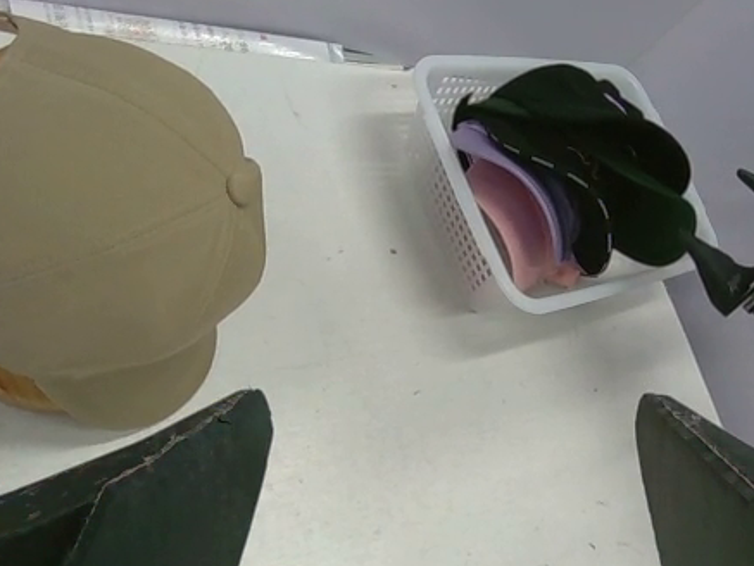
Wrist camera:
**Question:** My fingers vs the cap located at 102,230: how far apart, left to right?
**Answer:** 16.5 cm left

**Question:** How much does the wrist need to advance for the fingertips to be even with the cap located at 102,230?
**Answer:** Approx. 14.6 cm

